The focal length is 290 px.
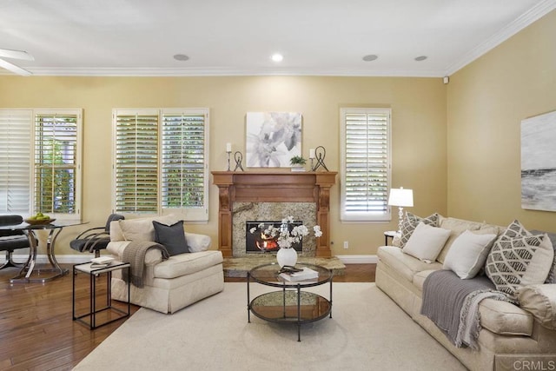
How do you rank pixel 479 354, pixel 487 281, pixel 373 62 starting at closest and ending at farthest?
pixel 479 354 < pixel 487 281 < pixel 373 62

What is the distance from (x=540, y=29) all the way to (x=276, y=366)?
4336mm

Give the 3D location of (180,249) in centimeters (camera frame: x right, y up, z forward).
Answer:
(-116, -76, 348)

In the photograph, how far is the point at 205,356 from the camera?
7.39 feet

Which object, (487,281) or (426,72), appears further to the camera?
(426,72)

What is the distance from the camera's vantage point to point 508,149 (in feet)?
12.1

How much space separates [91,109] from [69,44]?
1.12 meters

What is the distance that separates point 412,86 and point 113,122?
5.11 metres

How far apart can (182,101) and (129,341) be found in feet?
12.2

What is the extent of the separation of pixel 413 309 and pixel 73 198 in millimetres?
5246

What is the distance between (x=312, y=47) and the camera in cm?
415

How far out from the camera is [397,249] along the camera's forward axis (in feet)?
11.7

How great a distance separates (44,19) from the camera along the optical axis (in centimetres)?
348

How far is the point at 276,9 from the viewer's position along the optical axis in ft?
10.7

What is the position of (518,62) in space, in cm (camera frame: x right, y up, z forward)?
(289, 147, 353)

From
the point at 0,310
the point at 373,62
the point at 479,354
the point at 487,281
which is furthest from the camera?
the point at 373,62

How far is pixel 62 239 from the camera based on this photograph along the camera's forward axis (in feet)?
16.1

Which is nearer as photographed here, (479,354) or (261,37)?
(479,354)

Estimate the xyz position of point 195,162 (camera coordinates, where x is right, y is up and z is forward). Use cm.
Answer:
(-138, 38, 492)

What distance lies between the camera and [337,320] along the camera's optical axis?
2.86 meters

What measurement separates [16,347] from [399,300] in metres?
3.52

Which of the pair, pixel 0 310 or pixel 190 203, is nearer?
pixel 0 310

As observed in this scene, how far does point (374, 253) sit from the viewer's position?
4992 millimetres
